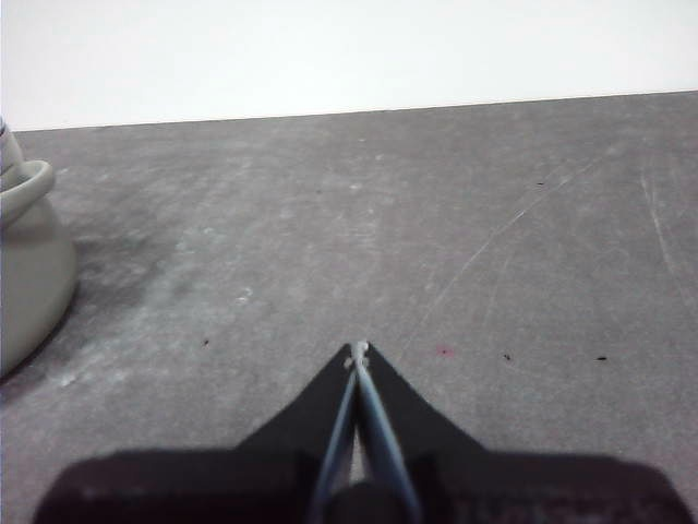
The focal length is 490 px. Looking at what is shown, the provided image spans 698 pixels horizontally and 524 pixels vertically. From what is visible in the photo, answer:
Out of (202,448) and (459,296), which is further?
(459,296)

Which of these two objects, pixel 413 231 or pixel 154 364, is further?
pixel 413 231

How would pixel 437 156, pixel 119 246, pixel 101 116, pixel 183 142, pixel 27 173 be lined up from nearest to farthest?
pixel 27 173
pixel 119 246
pixel 437 156
pixel 183 142
pixel 101 116

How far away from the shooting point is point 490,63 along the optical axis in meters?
0.698

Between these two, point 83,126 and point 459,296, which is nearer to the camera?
point 459,296

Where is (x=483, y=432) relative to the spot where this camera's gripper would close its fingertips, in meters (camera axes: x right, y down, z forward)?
(0.064, 0.062, 0.117)

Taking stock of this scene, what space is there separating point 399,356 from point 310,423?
22.1 cm

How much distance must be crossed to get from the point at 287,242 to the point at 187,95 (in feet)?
1.584

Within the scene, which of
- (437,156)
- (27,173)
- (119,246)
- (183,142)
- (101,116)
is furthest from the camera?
(101,116)

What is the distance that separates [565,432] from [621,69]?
0.610 meters

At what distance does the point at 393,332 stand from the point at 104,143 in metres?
0.630

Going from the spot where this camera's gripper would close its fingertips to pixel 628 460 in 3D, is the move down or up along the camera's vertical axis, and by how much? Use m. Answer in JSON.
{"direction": "down", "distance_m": 0.068}

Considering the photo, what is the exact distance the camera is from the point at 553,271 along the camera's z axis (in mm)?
360

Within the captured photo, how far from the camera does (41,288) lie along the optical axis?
319mm

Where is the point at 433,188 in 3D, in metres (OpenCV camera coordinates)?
(0.077, -0.073, 0.500)

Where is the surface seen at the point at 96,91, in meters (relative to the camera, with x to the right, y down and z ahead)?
(-0.428, -0.278, 0.810)

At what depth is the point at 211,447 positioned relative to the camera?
0.260m

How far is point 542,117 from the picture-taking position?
65.2 centimetres

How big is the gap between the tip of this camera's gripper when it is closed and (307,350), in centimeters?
18.7

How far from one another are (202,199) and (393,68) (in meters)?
0.359

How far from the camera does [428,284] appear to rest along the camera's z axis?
0.363 m

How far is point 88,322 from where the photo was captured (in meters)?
0.365

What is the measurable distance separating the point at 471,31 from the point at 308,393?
2.271ft

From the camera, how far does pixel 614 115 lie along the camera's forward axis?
62.9 centimetres

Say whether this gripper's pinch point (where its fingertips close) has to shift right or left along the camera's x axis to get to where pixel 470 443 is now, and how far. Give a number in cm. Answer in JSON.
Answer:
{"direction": "right", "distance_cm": 1.9}

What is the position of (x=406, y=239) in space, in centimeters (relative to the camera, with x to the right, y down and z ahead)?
(4.2, -1.8, 42.0)

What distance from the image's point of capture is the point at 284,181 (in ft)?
1.814
